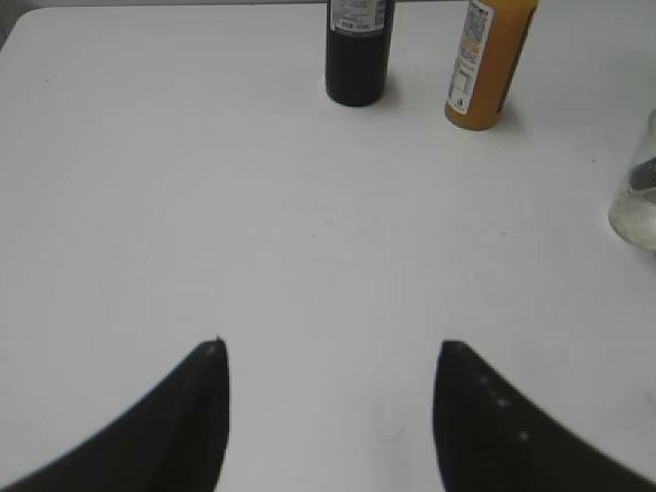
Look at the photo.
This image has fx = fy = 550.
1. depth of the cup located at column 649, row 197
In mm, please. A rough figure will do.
Close to 386 mm.
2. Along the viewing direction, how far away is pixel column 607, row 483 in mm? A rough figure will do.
The camera is 70 mm from pixel column 607, row 483.
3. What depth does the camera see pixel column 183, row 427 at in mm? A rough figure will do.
I'd say 87 mm.
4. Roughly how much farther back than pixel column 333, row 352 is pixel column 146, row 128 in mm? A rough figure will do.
Around 137 mm, I think.
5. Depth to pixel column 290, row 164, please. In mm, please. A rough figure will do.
Depth: 453 mm.
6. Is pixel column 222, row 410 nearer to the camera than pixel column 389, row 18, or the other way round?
That would be pixel column 222, row 410.
